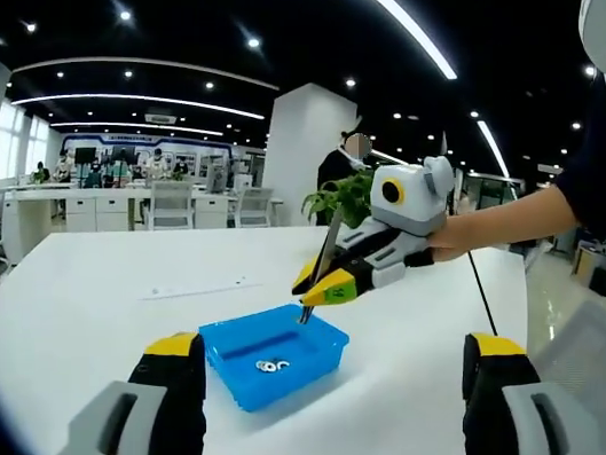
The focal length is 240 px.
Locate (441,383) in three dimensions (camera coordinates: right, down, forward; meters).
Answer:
(0.188, 0.223, 0.247)

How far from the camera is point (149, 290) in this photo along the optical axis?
432 millimetres

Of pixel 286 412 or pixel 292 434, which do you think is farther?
pixel 286 412

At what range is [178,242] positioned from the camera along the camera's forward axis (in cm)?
80.8

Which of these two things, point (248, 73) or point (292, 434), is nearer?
point (292, 434)

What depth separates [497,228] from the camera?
0.22m

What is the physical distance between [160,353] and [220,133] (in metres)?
6.39

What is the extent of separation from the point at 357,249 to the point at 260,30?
127.59 inches

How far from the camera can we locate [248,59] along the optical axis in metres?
2.94

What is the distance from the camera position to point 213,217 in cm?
270.2

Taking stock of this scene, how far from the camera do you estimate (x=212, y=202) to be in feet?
8.76

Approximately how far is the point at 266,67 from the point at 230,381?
13.158 ft

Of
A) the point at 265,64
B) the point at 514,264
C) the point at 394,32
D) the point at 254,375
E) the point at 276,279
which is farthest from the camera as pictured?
the point at 265,64

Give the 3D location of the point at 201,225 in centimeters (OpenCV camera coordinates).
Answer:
(-117.5, -2.7, 260.8)

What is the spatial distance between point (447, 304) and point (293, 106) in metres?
3.75

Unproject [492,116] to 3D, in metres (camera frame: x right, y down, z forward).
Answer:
(3.149, -1.945, 2.858)

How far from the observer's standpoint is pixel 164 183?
2.14m

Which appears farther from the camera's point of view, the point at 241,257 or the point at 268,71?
the point at 268,71

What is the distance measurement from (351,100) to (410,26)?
2.38 meters

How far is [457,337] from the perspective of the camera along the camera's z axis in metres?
0.36

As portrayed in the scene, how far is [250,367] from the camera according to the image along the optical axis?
0.28 metres

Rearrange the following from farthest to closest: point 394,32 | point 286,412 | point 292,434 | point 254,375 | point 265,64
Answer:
1. point 265,64
2. point 394,32
3. point 254,375
4. point 286,412
5. point 292,434

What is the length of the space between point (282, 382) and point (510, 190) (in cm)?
622.8
